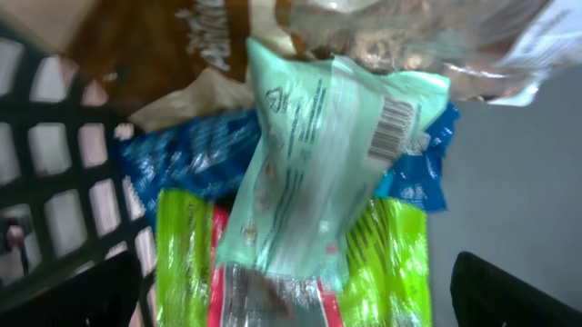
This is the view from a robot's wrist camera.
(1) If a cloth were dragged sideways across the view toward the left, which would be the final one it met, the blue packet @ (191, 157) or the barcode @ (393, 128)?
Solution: the blue packet
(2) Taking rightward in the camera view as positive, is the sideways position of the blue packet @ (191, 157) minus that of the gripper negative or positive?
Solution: negative
